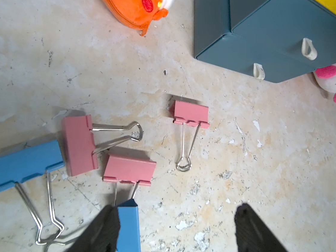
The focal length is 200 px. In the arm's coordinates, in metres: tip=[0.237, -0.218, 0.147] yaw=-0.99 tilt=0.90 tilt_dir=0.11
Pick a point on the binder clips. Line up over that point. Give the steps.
Binder clips: at (128, 169)
Spot straight below the gripper: (114, 188)
Gap right in the picture ≈ 0.010 m
Gap up in the picture ≈ 0.017 m
Picture right, in the arm's axes = (cos(yaw), sin(yaw)) = (cos(-0.99), sin(-0.99)) = (0.549, -0.836)
Picture up, in the arm's axes = (-sin(yaw), cos(yaw)) = (0.836, 0.549)
Move = gap right · picture right + gap up · picture up = 0.010 · (0.549, -0.836) + 0.017 · (0.836, 0.549) = (0.020, 0.001) m
New position = tip + move = (0.237, -0.218) + (0.020, 0.001) = (0.257, -0.217) m
Length of the move = √(0.020² + 0.001²) = 0.02002 m
Lined up already (within 0.02 m)? 0.02002 ≥ 0.02, so no
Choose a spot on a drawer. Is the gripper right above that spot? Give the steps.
Drawer: at (260, 12)
Spot straight below the gripper: (114, 188)
Gap right in the picture ≈ 0.101 m
Gap up in the picture ≈ 0.157 m
Picture right, in the arm's axes = (cos(yaw), sin(yaw)) = (cos(-0.99), sin(-0.99)) = (0.549, -0.836)
Picture up, in the arm's axes = (-sin(yaw), cos(yaw)) = (0.836, 0.549)
Move = gap right · picture right + gap up · picture up = 0.101 · (0.549, -0.836) + 0.157 · (0.836, 0.549) = (0.187, 0.002) m
New position = tip + move = (0.237, -0.218) + (0.187, 0.002) = (0.424, -0.216) m
Length of the move = √(0.187² + 0.002²) = 0.187 m
Lined up (within 0.02 m)? 0.187 ≥ 0.02, so no
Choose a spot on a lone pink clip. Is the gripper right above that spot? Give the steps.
Lone pink clip: at (190, 112)
Spot straight below the gripper: (114, 188)
Gap right in the picture ≈ 0.080 m
Gap up in the picture ≈ 0.080 m
Picture right, in the arm's axes = (cos(yaw), sin(yaw)) = (cos(-0.99), sin(-0.99)) = (0.549, -0.836)
Picture up, in the arm's axes = (-sin(yaw), cos(yaw)) = (0.836, 0.549)
Move = gap right · picture right + gap up · picture up = 0.080 · (0.549, -0.836) + 0.080 · (0.836, 0.549) = (0.111, -0.023) m
New position = tip + move = (0.237, -0.218) + (0.111, -0.023) = (0.348, -0.241) m
Length of the move = √(0.111² + (-0.023)²) = 0.113 m
Lined up (within 0.02 m)? 0.113 ≥ 0.02, so no
